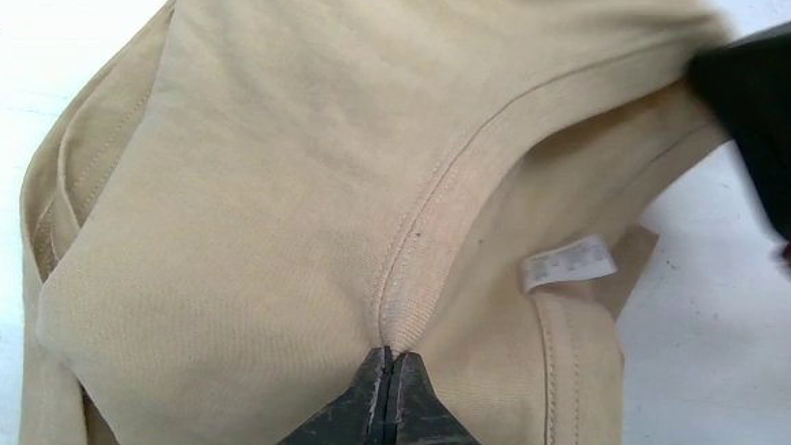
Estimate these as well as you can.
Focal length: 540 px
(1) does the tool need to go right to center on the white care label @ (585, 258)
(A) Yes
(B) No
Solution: A
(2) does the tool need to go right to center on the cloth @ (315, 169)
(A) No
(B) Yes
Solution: A
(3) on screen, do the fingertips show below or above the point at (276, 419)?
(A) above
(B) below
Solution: A
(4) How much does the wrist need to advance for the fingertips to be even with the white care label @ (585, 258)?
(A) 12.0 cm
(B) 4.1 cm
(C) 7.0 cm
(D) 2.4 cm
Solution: C
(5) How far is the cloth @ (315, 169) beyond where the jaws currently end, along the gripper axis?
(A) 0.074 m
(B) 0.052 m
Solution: A
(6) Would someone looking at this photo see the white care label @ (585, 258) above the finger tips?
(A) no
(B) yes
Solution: B
